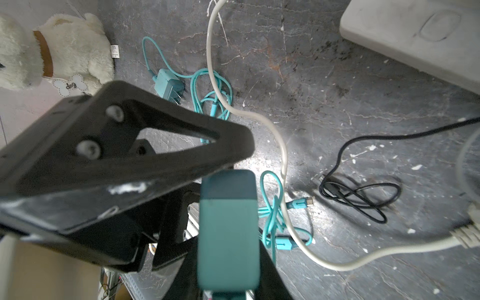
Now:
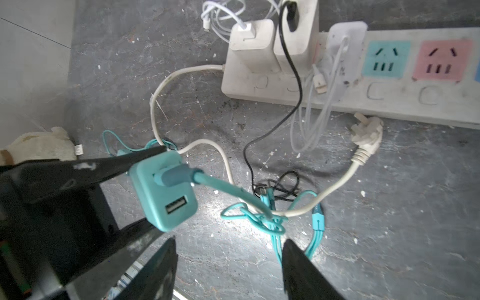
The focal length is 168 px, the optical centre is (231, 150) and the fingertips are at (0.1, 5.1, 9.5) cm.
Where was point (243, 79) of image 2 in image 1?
[399, 10]
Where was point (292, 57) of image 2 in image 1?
out of view
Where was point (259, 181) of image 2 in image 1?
[333, 174]
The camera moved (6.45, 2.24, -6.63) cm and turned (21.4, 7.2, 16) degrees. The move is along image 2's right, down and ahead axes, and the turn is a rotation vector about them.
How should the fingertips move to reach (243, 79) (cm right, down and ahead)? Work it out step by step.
In image 1: (399, 10)
Lens distortion: small
With the camera's turn undone = (399, 10) rotated by (-21.4, -7.2, -16) degrees = (309, 75)
Parallax in x = 309 − 243 = 66 px
Pixels from centre = 309 − 231 = 78 px
Depth = (focal length × move right − pixels from centre × move ahead) / parallax = (168 × 6.45 − 78 × (-6.63)) / 66 = (1083.6 − (-517.14)) / 66 = 1600.74 / 66 = 24.3 cm
Right of the camera ≈ 1.8 cm
Down from the camera ≈ -9.5 cm
From the fingertips = (right, down, depth) − fingertips = (1.8, -9.5, 24.3) − (0.1, 5.1, 9.5) = (1.7, -14.6, 14.8) cm
Between the fingers? no
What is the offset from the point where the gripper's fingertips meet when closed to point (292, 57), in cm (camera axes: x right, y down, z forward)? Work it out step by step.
In image 1: out of view, so can't triangulate
Depth ≈ 16.0 cm
Right of the camera ≈ 5.9 cm
Down from the camera ≈ -8.3 cm
From the fingertips = (right, down, depth) − fingertips = (5.9, -8.3, 16.0) − (0.1, 5.1, 9.5) = (5.8, -13.4, 6.5) cm
Between the fingers? no
